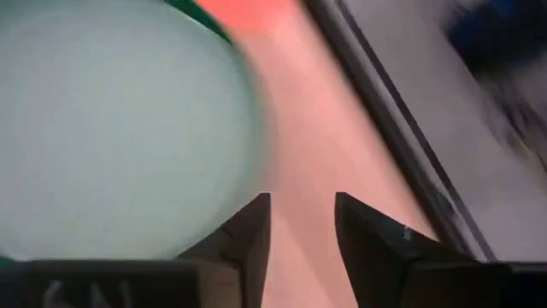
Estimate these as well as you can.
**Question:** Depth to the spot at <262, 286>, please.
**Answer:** 3.4 inches

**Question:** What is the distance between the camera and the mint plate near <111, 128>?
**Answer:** 7.6 inches

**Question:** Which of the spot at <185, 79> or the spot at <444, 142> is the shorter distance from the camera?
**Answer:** the spot at <185, 79>

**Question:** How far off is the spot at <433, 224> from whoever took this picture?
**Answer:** 13.2 inches

